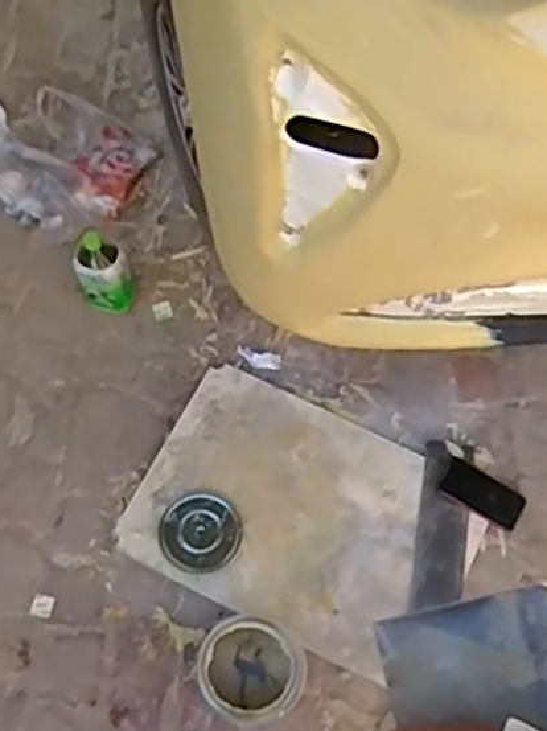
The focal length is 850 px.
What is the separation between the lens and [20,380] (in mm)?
1618

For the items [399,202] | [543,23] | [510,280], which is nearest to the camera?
[543,23]

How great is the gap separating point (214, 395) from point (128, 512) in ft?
0.874

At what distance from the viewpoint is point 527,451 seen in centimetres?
155.2

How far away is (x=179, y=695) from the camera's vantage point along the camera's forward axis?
54.42 inches

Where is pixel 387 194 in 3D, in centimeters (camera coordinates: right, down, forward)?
(13.9, -20.5, 103.6)

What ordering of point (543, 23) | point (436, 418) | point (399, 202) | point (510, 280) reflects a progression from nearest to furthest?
point (543, 23)
point (399, 202)
point (510, 280)
point (436, 418)

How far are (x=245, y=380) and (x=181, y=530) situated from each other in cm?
31.2

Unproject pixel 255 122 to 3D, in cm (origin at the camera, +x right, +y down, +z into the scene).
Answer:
(-2.1, -29.0, 103.4)

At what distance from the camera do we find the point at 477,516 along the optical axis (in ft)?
4.902

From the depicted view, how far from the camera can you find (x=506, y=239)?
1.089 meters

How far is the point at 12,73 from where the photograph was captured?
190.3cm

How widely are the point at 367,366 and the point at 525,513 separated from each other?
1.310 feet

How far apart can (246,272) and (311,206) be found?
202mm

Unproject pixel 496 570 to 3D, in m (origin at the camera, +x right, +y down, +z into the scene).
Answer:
(0.393, 0.362, 1.470)

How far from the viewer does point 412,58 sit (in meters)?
0.926

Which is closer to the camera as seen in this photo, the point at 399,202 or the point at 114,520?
the point at 399,202

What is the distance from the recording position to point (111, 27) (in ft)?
6.449

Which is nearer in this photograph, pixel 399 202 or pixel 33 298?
pixel 399 202

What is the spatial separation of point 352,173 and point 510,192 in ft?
0.623

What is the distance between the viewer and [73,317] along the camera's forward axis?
1.659 m

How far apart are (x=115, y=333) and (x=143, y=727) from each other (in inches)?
28.69
